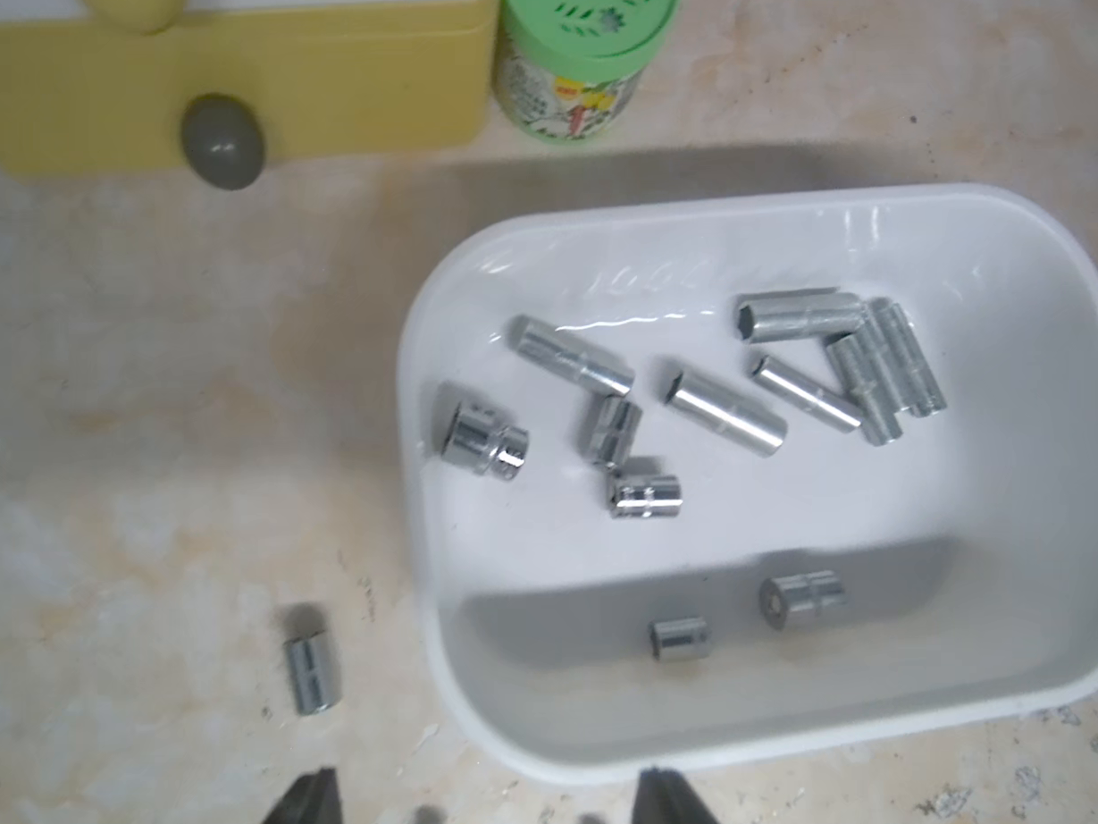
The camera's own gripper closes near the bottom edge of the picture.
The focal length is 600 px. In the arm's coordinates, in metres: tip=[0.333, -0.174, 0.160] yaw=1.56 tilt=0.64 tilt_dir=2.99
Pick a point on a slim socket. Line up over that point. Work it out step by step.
Slim socket: pixel (701, 400)
Where the gripper would land: (475, 691)
Error right in the image ≈ 0.095 m
Error up in the image ≈ 0.097 m
Image right, in the arm's axes = (cos(yaw), sin(yaw)) = (cos(1.56), sin(1.56)) = (0.011, 1.000)
Image up, in the arm's axes = (-sin(yaw), cos(yaw)) = (-1.000, 0.011)
Move = error right · image right + error up · image up = 0.095 · (0.011, 1.000) + 0.097 · (-1.000, 0.011) = (-0.096, 0.096) m
Goal = tip + move = (0.333, -0.174) + (-0.096, 0.096) = (0.237, -0.078) m
Distance to move = √((-0.096)² + 0.096²) = 0.136 m
Lined up before moving (within 0.02 m)? 0.136 ≥ 0.02, so no
